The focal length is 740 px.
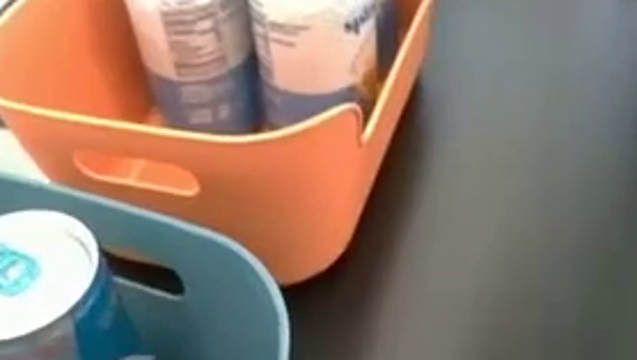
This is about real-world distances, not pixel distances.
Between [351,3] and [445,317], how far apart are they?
163 millimetres

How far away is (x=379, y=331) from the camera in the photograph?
0.36 metres

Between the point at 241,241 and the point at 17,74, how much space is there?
0.14 meters

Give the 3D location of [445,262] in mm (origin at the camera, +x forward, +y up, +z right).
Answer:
(394, -45, 68)

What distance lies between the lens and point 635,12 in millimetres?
550

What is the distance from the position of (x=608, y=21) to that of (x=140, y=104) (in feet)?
1.09

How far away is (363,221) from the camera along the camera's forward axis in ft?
1.38

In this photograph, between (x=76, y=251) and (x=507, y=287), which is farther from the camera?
(x=507, y=287)

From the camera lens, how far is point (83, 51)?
0.43m

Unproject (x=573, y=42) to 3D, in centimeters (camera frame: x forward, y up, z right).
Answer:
(53.1, 9.5, 17.9)

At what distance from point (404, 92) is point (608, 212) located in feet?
0.45

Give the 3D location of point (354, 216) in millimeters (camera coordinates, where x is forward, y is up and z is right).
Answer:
(382, -19, 18)

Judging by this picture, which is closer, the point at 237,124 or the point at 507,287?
the point at 507,287

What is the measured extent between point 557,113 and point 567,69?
4.7 centimetres

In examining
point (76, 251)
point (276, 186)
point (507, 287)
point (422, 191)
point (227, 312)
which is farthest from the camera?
point (422, 191)

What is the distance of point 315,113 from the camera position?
41.4 centimetres

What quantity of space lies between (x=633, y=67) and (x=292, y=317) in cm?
29.6

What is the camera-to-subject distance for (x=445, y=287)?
381mm

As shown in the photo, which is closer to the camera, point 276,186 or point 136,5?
point 276,186

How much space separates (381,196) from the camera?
0.43 m

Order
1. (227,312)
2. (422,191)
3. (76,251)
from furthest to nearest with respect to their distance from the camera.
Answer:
1. (422,191)
2. (227,312)
3. (76,251)

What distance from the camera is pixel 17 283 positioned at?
22.1 cm

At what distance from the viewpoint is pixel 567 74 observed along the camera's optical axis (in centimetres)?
50.6
